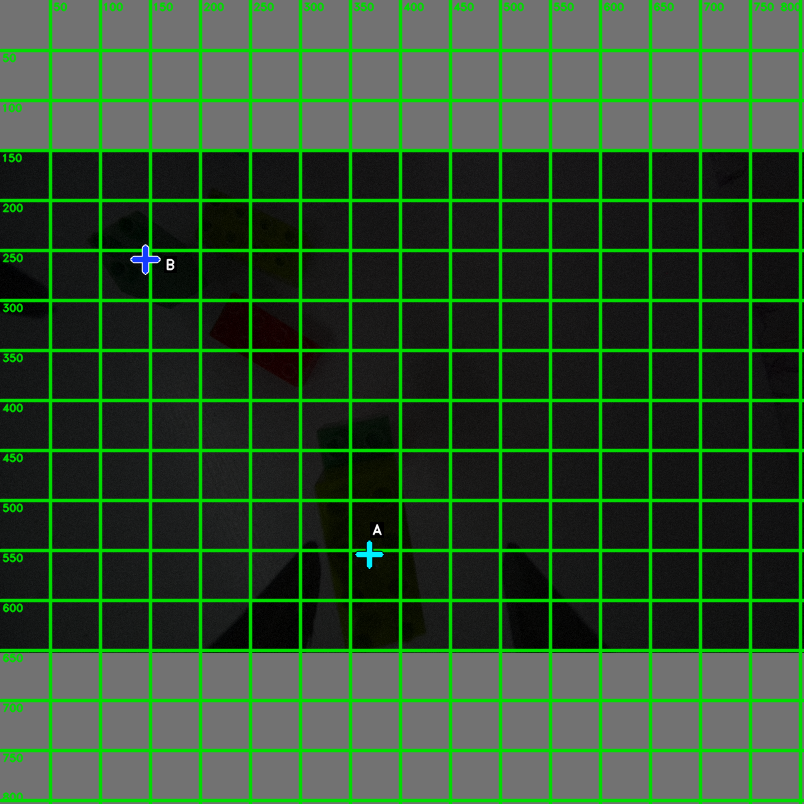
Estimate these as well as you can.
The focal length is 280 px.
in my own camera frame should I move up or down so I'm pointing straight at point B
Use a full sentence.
For the fingers to point right at point B, the wrist-cam view says move up.
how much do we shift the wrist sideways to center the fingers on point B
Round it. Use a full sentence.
The off-center distance of point B from the gripper centerline is 0.15 m left.
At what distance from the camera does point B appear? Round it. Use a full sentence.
The distance between the camera and point B comes out to 0.16 m.
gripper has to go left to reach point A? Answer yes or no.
Yes
